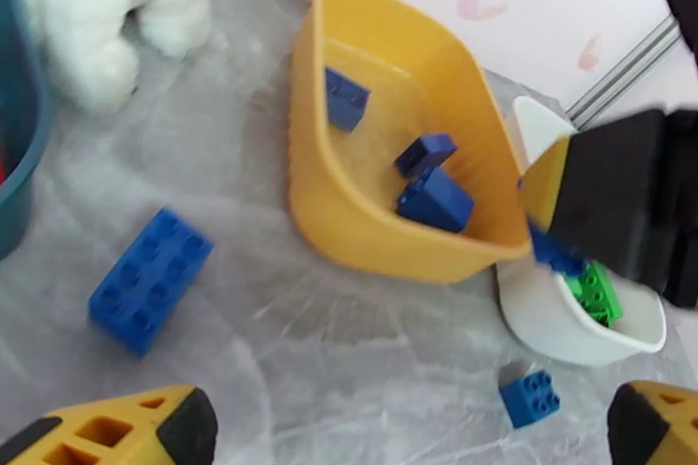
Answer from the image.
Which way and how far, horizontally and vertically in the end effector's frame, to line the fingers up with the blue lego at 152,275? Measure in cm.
Left 11.5 cm; down 3.0 cm.
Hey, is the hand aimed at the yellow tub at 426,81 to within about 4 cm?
Yep.
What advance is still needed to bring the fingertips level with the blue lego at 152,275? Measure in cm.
8.0 cm.
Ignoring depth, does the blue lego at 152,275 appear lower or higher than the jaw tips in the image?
Higher.
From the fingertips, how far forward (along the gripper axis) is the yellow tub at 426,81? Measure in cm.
37.0 cm.
